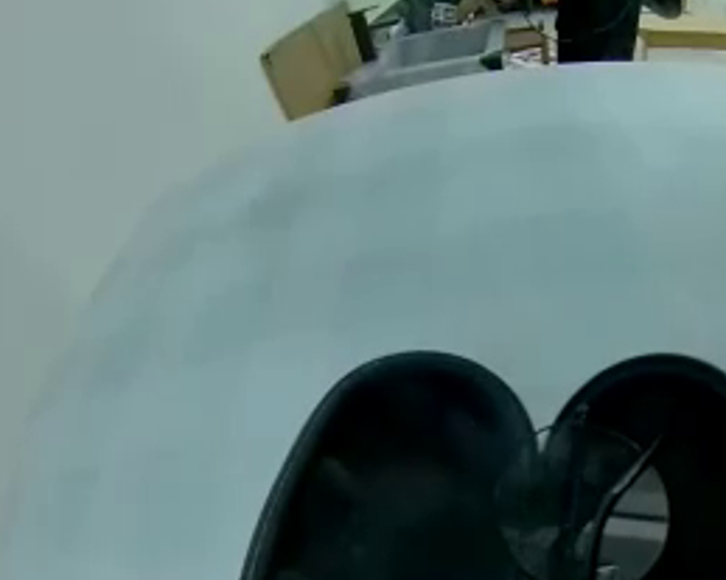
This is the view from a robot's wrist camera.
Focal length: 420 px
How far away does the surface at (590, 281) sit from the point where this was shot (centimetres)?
Looks like 16.8 centimetres.
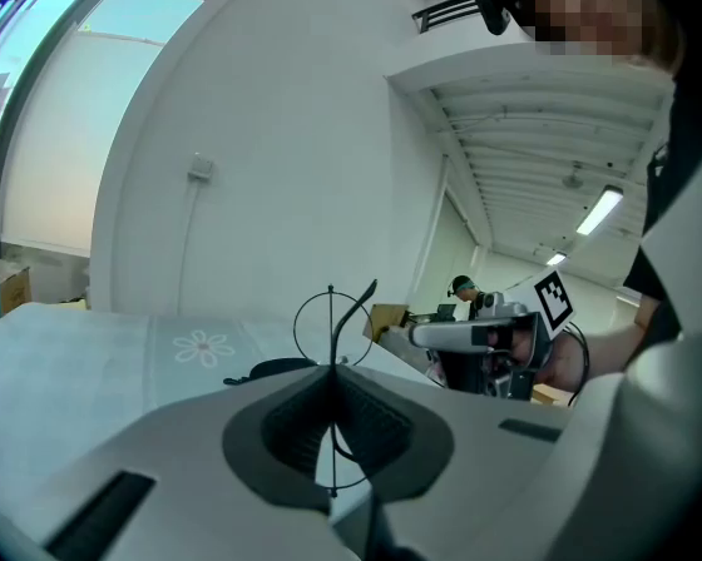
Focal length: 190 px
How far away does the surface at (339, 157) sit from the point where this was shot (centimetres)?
Looks like 92.5 centimetres.
